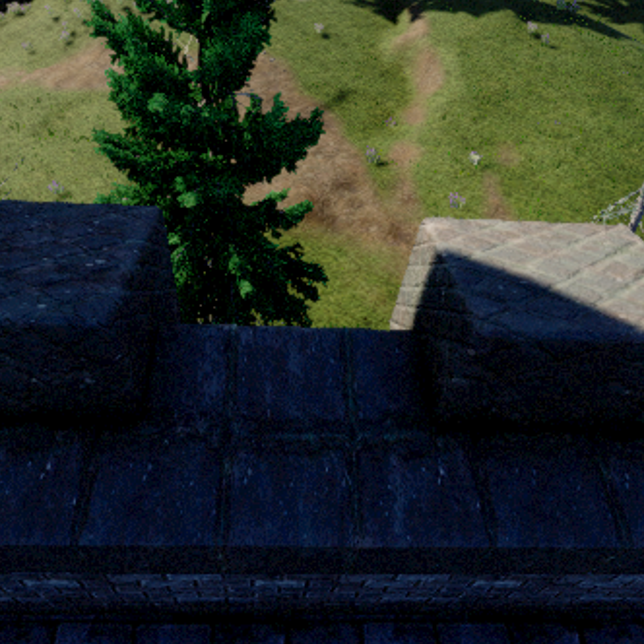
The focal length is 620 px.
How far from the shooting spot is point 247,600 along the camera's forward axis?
422 cm

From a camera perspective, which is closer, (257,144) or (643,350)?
(643,350)

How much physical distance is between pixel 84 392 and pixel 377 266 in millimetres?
18199

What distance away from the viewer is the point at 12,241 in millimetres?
3229

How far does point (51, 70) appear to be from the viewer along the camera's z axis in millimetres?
30341

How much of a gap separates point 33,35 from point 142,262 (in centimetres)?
3626

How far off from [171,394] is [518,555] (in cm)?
208

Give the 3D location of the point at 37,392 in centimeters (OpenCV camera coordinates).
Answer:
(-144, 34, 317)

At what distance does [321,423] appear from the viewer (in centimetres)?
360

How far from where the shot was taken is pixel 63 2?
3339cm

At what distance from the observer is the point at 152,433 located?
11.4 ft

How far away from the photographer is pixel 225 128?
948 cm

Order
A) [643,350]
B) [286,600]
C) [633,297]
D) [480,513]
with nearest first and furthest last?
1. [643,350]
2. [633,297]
3. [480,513]
4. [286,600]

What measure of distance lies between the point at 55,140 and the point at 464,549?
90.4 feet

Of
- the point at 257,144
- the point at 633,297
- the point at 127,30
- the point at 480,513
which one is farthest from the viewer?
the point at 257,144

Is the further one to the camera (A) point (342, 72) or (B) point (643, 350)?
(A) point (342, 72)

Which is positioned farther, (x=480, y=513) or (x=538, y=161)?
(x=538, y=161)

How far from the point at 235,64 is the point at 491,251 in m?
5.66

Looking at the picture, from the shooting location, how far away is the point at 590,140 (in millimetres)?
24548

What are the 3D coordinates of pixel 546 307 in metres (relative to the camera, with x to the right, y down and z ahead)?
(1.08, -0.09, 3.03)

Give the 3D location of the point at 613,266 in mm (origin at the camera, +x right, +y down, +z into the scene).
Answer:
(1626, -326, 3467)

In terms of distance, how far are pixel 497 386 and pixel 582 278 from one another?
757mm

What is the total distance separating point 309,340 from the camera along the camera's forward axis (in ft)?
12.8
